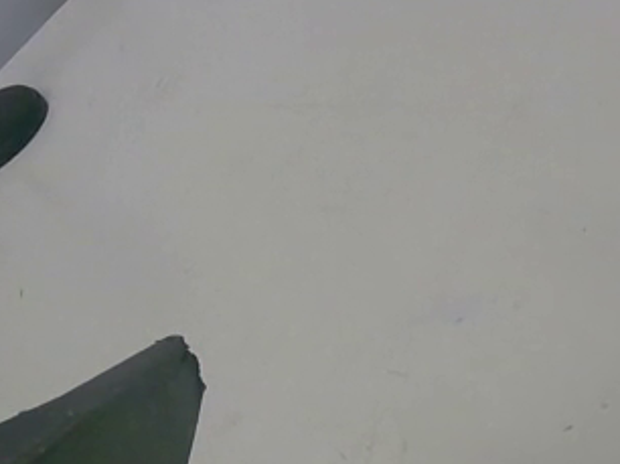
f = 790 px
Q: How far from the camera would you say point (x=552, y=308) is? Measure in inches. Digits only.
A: 13.2
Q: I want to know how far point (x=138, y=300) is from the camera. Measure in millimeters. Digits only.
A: 479
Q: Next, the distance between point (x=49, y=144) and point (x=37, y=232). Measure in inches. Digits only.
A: 4.4
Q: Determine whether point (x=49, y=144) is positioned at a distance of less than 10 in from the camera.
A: nope
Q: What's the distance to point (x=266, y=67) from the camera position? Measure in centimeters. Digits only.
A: 59.6
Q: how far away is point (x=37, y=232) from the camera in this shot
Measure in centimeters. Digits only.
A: 58.8
